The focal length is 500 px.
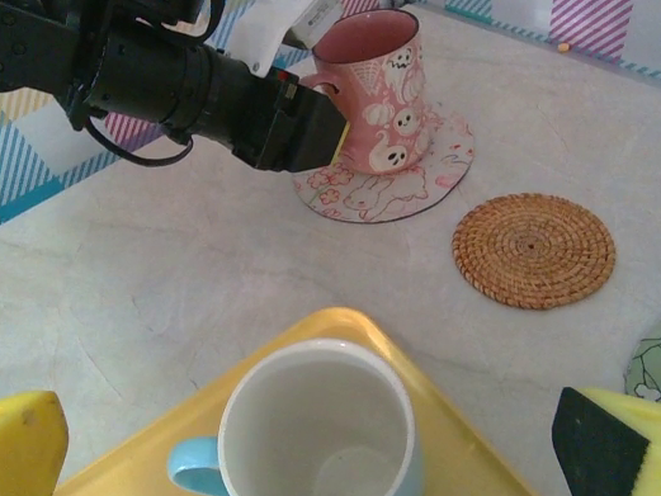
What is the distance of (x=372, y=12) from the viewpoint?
1.368ft

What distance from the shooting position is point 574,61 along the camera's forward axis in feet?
1.666

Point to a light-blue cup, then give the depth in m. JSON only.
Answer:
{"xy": [315, 442], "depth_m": 0.282}

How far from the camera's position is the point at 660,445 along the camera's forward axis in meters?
0.070

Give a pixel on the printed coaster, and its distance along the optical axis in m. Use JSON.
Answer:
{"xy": [410, 188], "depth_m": 0.438}

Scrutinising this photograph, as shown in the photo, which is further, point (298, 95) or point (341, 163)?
point (341, 163)

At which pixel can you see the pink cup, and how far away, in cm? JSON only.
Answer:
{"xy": [379, 94], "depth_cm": 38.7}

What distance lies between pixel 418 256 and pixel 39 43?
284 millimetres

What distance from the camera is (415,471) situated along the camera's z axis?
0.672 ft

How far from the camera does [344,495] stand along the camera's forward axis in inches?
11.01

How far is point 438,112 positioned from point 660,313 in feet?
0.890

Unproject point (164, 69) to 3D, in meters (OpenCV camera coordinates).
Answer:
(-0.096, -0.103, 0.277)

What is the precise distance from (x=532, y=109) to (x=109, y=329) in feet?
1.410

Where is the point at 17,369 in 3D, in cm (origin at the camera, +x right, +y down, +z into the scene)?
(-26.1, 10.2, 40.2)

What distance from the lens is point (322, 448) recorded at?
0.288m

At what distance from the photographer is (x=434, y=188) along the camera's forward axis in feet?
1.412

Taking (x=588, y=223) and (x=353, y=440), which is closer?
(x=353, y=440)

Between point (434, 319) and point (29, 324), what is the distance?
35.3 cm

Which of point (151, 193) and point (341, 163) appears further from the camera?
point (151, 193)

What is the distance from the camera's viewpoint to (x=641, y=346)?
307 mm
